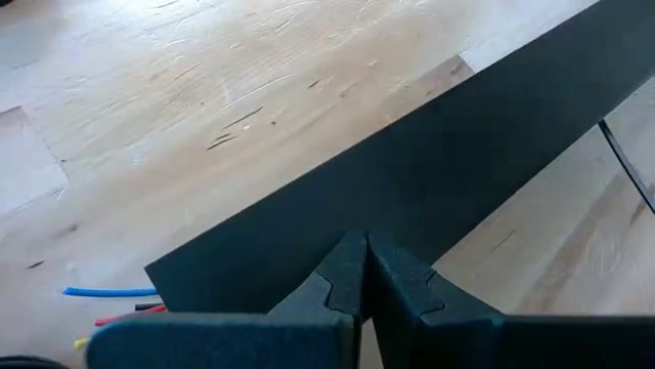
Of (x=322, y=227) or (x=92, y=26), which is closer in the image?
(x=322, y=227)

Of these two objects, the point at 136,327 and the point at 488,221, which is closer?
the point at 136,327

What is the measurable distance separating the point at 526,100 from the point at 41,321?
8.08 inches

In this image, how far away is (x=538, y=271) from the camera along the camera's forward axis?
0.533ft

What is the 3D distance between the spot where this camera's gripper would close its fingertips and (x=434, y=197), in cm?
3.1

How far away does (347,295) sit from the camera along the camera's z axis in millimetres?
63

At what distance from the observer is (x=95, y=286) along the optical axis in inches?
4.93

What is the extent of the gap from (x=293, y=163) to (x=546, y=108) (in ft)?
0.37

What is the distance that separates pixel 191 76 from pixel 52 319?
0.374 feet

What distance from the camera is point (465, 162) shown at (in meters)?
0.12

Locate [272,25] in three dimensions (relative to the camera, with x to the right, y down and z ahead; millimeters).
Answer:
(-31, -87, 176)

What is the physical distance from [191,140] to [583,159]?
0.21 m

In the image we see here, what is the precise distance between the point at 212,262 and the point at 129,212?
0.06 metres

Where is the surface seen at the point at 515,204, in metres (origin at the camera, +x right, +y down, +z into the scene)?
(0.096, 0.009, 0.171)

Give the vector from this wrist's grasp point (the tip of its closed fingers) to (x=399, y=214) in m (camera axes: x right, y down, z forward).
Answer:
(0.013, -0.010, 0.001)

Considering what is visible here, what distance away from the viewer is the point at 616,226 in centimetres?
18.0

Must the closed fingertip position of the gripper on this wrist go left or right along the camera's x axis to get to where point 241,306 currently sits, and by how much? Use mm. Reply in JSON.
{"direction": "left", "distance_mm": 35}

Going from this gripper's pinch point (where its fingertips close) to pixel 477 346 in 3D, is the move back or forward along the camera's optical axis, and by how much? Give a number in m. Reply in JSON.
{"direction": "back", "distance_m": 0.071}

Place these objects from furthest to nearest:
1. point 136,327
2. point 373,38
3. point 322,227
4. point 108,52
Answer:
1. point 373,38
2. point 108,52
3. point 322,227
4. point 136,327

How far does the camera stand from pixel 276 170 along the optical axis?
15.2 centimetres

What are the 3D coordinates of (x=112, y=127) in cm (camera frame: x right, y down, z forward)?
(-9.6, -2.6, 14.4)

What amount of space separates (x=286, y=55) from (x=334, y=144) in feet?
0.18

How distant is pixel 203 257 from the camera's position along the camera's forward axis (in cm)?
9.5

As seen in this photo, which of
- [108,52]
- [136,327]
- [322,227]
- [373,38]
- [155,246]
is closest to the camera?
[136,327]

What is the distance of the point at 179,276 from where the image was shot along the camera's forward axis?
0.09 meters

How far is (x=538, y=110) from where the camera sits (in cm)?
13.7

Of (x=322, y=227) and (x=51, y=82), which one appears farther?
(x=51, y=82)
